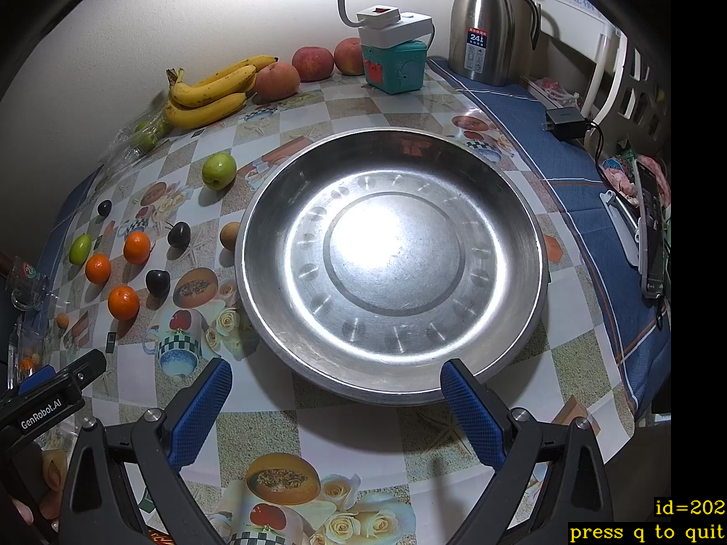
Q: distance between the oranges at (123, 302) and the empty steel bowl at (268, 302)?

6.5 inches

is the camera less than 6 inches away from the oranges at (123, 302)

No

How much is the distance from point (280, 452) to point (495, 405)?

5.6 inches

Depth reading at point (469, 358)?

5.7 inches

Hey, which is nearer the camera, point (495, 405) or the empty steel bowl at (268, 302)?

Point (495, 405)

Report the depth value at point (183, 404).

2.8 inches

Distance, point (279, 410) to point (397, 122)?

12.8 inches

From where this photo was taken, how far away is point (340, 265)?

7.8 inches

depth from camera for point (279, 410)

6.4 inches

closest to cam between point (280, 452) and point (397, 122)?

Point (280, 452)

